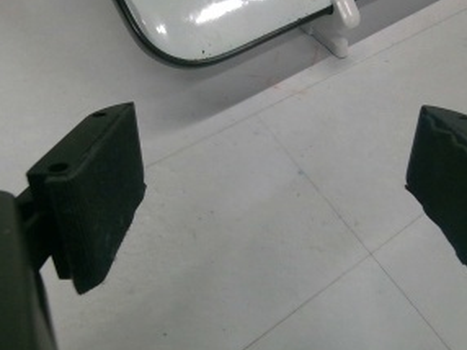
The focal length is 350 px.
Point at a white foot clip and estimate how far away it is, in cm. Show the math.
Position in the image: (327, 26)
Endpoints: (323, 43), (356, 8)
Span in pixels = sqrt((356 - 323)**2 + (43 - 8)**2) = 48 px
Real span ~ 3.0 cm
Depth = focal length * real span / span in pixels = 350 * 3.0 / 48 = 21.9 cm
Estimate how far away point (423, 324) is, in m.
0.139
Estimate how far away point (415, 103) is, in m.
0.202
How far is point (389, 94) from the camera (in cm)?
20.5
